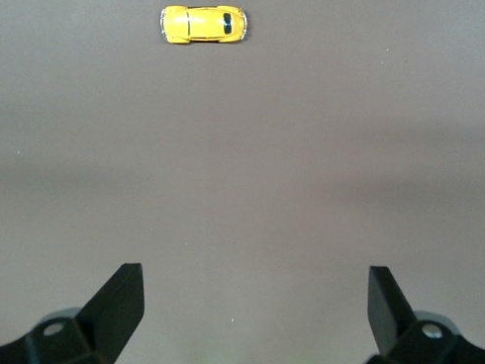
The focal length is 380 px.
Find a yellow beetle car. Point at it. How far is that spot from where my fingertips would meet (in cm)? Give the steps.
Where the fingertips would meet: at (259, 274), depth: about 16.4 cm
Yellow beetle car: at (221, 24), depth: about 48.5 cm
Ahead = object depth - fingertip depth = 48.5 - 16.4 = 32.1 cm
Right of the fingertips: about -7.0 cm
Down from the fingertips: about -20.0 cm
Distance = sqrt(ahead^2 + right^2 + down^2) = sqrt(32.1^2 + (-7.0)^2 + (-20.0)^2) = 38.5 cm
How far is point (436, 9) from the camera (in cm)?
51.7
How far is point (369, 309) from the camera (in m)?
0.150
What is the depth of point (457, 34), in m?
0.525
